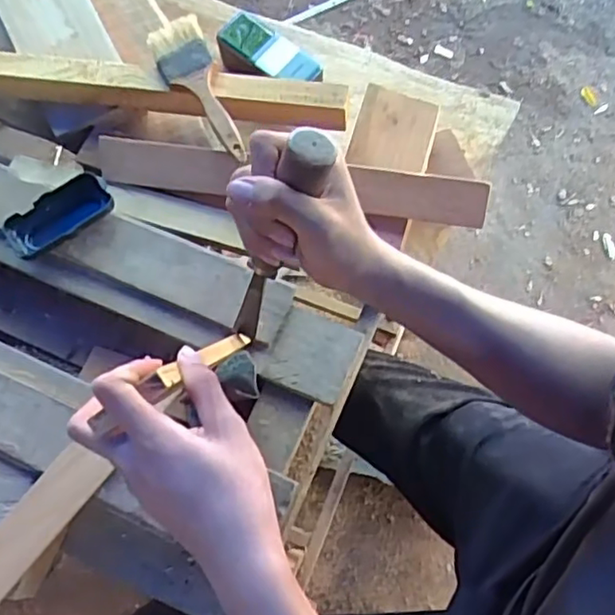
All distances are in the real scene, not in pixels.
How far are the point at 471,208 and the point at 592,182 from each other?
2.925 ft

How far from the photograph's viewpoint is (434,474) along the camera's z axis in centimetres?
67.6

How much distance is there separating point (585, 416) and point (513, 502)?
15.2 centimetres

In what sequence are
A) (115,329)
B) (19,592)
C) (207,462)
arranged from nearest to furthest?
(207,462) → (19,592) → (115,329)

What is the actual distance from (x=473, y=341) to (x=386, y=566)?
841mm

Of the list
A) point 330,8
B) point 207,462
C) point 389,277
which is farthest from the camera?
point 330,8

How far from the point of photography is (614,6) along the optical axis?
4.711ft

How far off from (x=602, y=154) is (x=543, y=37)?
321mm

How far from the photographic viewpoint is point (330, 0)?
1.488 meters

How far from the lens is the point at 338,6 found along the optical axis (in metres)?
1.474

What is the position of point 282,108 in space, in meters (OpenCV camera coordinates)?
(-0.027, -0.210, 0.650)

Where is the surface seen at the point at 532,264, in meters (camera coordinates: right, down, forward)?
(0.478, -0.091, 1.306)

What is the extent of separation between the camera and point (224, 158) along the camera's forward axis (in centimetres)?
65.0

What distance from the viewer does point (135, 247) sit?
64.5cm

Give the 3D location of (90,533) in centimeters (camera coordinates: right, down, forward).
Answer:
(-21.7, 22.6, 61.5)

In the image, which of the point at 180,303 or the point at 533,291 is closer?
the point at 180,303

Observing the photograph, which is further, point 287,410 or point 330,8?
point 330,8

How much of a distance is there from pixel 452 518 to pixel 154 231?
439 millimetres

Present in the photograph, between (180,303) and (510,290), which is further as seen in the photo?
(510,290)

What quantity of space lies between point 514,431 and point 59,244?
0.517 meters

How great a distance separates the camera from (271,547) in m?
0.347

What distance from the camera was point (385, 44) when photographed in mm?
1442

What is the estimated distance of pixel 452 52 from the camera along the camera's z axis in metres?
1.435
